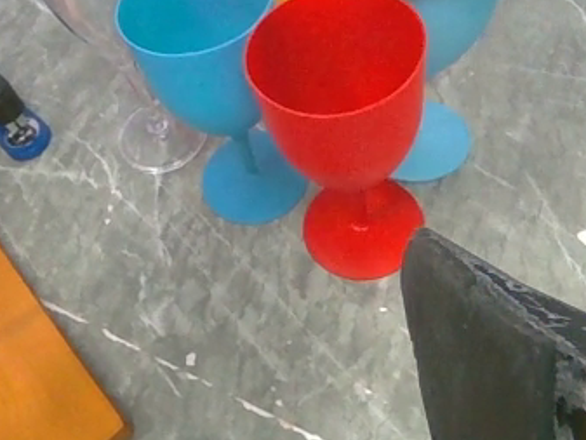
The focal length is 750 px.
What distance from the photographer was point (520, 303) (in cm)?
10.7

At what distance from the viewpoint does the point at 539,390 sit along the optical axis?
0.09m

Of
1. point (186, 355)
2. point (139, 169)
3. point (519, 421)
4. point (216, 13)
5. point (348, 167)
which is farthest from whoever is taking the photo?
point (139, 169)

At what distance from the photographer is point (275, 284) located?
47.2cm

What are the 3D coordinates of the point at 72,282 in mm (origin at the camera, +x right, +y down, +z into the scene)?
(-148, 41, 494)

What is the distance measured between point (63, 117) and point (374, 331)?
293mm

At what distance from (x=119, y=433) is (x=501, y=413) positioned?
352 mm

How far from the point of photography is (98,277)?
493 mm

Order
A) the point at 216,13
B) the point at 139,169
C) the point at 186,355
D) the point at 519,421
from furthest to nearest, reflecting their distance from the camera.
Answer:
the point at 139,169 → the point at 186,355 → the point at 216,13 → the point at 519,421

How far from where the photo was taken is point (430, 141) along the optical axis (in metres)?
0.50

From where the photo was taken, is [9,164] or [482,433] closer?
[482,433]

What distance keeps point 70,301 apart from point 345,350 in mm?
181

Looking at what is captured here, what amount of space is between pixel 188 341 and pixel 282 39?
0.20 m

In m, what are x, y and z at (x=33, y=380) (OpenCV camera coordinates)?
(-0.154, 0.095, 0.441)

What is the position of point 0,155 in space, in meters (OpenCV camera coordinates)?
(-0.227, -0.049, 0.559)

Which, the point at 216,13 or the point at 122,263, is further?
the point at 122,263

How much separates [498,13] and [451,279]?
47.3cm

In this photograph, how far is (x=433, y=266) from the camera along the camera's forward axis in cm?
13.4

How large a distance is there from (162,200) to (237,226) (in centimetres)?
5.9

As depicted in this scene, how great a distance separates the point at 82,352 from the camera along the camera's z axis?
0.47 m

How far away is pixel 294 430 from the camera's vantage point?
0.43 m

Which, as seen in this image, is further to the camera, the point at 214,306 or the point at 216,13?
the point at 214,306

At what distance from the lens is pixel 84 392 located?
0.43m
